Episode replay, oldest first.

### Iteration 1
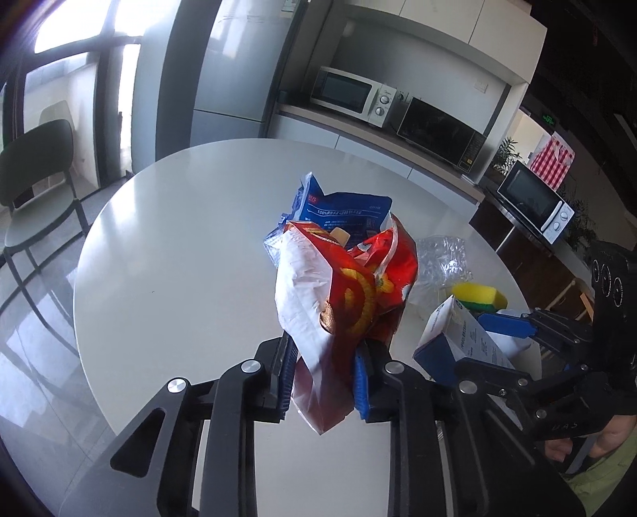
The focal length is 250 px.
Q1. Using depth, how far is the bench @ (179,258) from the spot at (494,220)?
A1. 1559 mm.


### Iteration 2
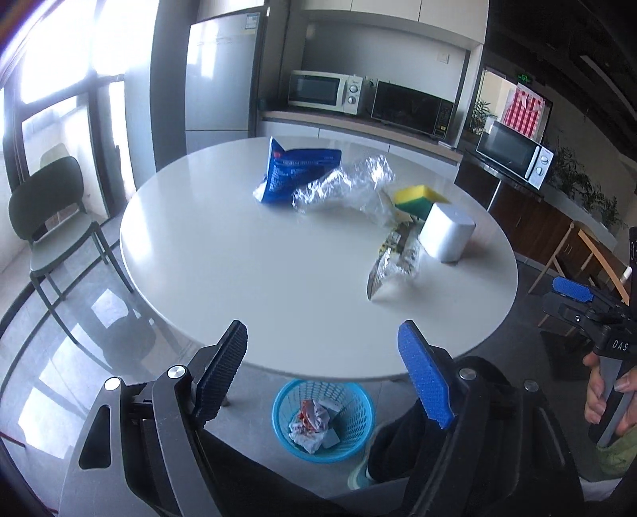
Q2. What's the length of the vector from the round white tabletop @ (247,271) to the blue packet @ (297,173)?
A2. 201 mm.

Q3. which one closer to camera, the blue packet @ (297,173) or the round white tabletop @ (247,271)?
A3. The round white tabletop.

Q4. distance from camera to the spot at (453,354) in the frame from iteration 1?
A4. 139 mm.

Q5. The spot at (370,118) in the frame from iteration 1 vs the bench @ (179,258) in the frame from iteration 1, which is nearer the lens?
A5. The bench @ (179,258) in the frame from iteration 1.

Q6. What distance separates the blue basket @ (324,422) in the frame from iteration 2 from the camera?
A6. 657 mm.

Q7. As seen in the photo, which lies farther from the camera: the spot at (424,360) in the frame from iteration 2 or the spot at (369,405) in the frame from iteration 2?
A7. The spot at (369,405) in the frame from iteration 2.

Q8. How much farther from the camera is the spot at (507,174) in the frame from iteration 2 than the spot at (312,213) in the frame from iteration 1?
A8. 730 mm.

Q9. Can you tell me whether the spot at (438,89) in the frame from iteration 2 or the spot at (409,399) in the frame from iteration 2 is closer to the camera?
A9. The spot at (409,399) in the frame from iteration 2.

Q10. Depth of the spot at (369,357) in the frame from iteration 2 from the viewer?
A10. 187 mm.

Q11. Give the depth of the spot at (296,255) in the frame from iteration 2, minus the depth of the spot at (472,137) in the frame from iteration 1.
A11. -682 mm.

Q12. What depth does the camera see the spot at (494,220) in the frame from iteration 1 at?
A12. 1196 mm.

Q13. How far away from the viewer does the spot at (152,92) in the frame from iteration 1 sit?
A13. 942 mm.

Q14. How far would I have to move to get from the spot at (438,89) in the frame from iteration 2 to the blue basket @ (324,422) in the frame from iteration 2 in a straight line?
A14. 1962 mm.

